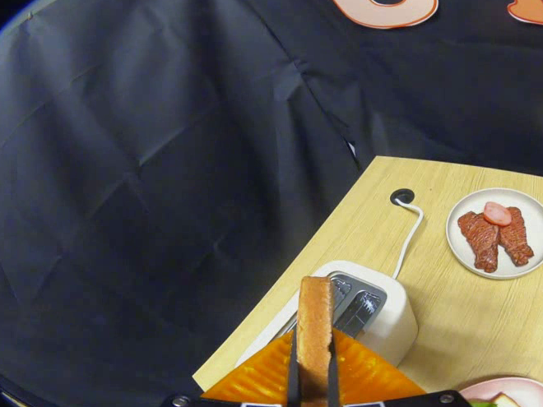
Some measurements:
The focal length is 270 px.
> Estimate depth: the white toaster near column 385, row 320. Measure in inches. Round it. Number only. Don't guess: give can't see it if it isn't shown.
8
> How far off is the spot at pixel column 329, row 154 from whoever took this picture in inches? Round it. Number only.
38
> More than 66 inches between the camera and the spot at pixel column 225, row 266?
no
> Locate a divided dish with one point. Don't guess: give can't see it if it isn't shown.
can't see it
